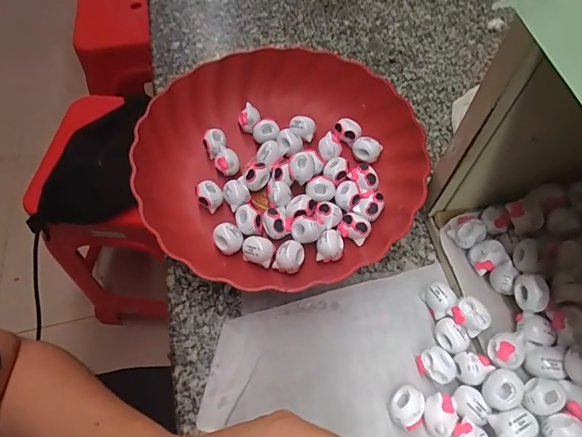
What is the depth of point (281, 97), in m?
0.326
